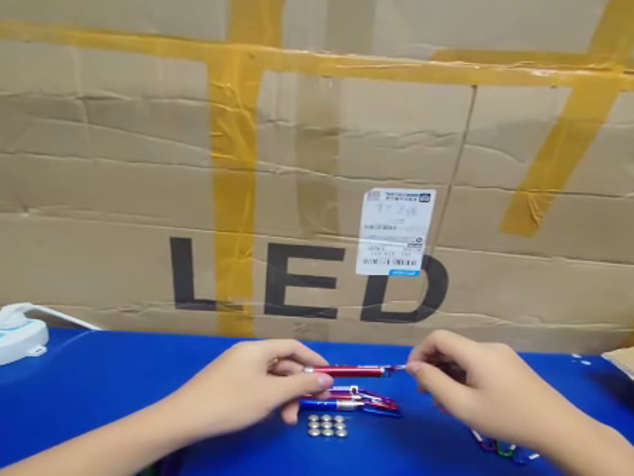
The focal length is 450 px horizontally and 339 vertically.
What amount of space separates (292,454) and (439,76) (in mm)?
466

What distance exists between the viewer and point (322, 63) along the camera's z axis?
472 mm

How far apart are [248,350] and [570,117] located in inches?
16.59

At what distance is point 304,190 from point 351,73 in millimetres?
143

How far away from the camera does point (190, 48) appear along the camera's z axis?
1.534ft

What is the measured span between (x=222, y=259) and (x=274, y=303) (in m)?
0.095

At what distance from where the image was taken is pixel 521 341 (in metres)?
0.566

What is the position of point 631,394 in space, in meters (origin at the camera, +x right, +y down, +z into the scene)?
(0.360, 0.234, 0.471)

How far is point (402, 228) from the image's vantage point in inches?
20.36

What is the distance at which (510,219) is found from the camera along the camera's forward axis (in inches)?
19.90

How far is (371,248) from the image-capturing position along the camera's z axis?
20.67 inches

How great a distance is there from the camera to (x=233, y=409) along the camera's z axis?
27.4 cm

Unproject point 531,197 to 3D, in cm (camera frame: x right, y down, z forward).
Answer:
(22.7, -5.4, 49.8)

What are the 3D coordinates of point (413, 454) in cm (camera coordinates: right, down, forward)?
(7.9, 23.5, 32.9)

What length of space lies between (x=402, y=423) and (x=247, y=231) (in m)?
0.317

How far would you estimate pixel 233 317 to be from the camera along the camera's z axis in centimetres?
55.6

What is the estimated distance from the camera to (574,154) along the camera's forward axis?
0.483 meters
